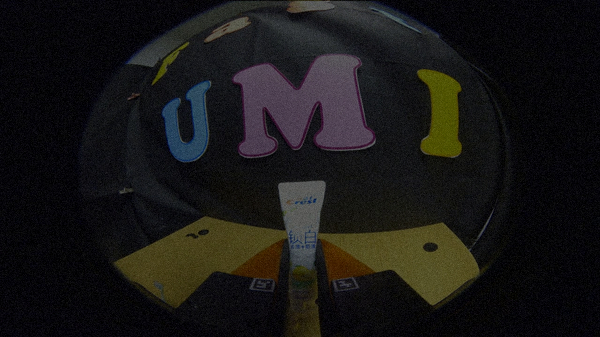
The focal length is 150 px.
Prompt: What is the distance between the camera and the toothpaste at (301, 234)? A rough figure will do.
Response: 124 mm

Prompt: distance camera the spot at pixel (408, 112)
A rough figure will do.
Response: 278 mm

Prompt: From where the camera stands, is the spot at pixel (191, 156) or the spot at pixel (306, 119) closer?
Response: The spot at pixel (306, 119)

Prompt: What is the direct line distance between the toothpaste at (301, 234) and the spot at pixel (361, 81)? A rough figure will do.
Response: 377 mm

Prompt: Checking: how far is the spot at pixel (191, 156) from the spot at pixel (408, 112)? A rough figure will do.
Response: 680 mm

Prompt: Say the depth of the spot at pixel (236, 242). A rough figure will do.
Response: 452 mm

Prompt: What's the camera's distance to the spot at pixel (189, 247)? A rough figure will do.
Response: 381 mm

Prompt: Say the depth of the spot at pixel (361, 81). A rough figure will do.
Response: 280 mm

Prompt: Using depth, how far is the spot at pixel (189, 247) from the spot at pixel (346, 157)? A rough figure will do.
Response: 642 mm

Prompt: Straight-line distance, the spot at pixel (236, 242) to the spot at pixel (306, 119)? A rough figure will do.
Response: 504 mm

